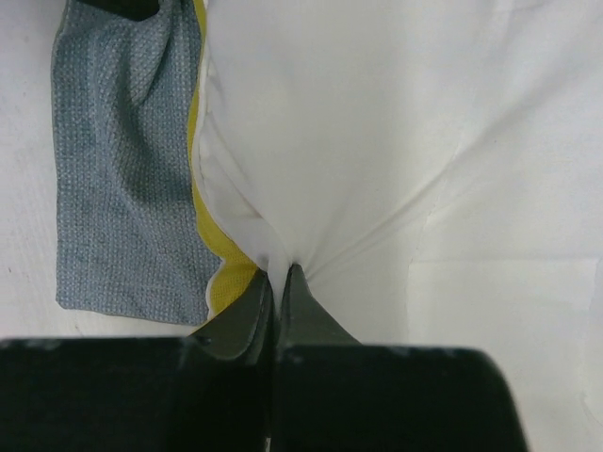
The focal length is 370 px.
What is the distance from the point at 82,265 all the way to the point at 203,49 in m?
0.134

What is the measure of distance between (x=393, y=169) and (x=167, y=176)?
123 millimetres

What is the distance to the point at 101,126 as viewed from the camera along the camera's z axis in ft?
0.619

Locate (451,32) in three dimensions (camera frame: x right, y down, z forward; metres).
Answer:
(0.081, -0.105, 0.195)

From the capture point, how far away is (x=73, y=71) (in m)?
0.189

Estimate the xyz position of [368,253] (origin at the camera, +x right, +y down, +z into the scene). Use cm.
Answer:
(3.9, 1.3, 20.9)

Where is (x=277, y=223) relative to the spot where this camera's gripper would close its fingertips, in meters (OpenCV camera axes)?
(-0.005, -0.020, 0.027)

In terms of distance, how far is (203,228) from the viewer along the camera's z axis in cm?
17.9

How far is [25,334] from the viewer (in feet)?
0.707

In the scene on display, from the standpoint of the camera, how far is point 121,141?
0.189m

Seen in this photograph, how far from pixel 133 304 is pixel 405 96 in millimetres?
191

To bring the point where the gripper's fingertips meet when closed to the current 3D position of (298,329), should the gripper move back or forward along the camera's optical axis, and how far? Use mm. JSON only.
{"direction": "back", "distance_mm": 66}

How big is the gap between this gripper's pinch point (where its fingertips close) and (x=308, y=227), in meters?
0.047

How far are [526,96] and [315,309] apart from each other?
0.185 metres

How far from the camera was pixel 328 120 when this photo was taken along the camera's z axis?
0.648 feet

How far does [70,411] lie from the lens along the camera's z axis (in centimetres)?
3.0

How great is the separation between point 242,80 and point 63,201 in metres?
0.118

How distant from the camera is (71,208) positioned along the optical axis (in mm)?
202

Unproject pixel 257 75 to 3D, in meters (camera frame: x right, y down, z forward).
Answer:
(-0.021, -0.078, 0.187)

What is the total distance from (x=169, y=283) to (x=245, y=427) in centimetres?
15.9

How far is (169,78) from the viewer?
0.192 metres

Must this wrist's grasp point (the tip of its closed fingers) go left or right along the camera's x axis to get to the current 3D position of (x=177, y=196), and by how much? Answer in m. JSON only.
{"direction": "left", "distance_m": 0.060}
